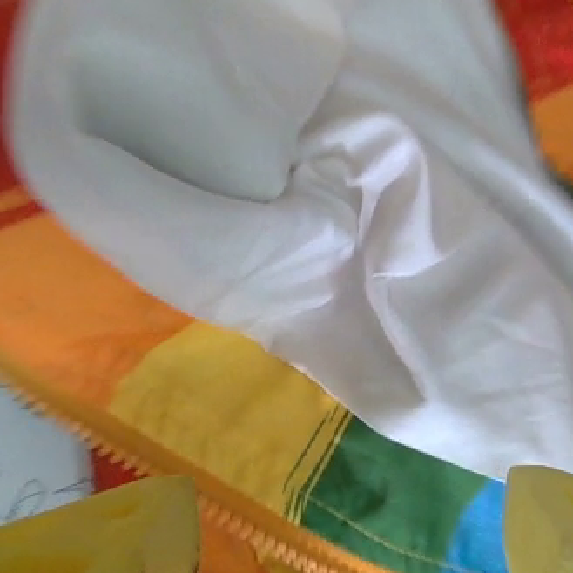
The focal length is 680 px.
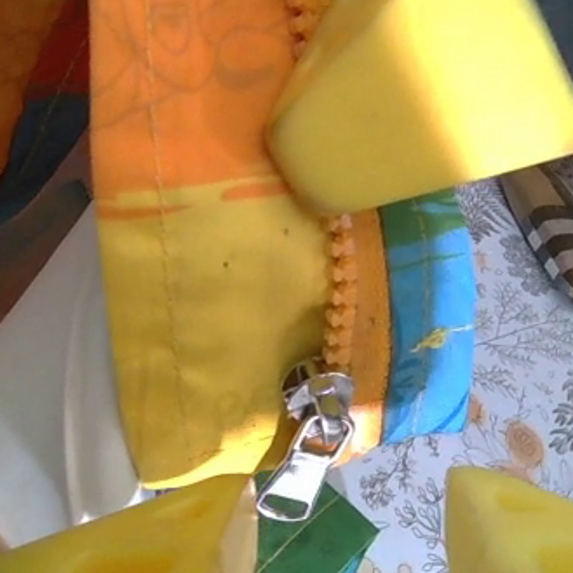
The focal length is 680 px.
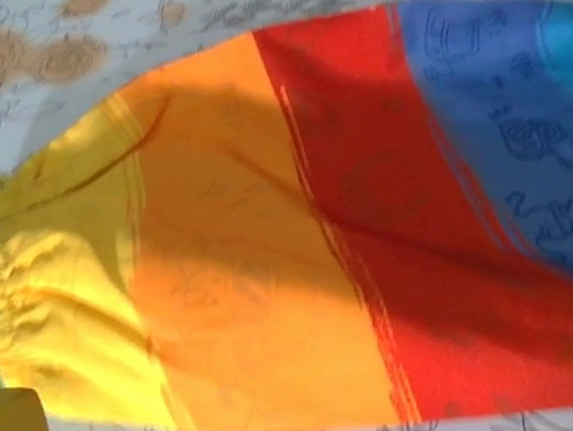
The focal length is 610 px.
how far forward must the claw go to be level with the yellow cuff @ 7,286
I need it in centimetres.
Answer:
7.0
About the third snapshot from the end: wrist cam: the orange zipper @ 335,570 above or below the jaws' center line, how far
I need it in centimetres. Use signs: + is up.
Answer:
-8.1
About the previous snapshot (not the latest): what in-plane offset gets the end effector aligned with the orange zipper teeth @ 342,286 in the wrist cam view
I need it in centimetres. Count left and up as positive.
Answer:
[0.2, 2.7]
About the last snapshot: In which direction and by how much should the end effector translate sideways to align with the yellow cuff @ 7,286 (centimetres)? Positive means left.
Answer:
9.5
